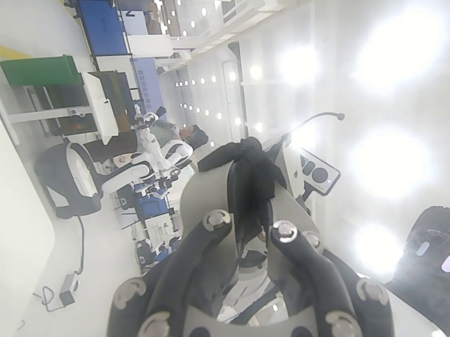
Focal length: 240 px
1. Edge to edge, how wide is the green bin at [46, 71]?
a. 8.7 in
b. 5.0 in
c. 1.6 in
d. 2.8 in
a
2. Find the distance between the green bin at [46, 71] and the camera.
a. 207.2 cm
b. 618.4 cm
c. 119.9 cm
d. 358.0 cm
a
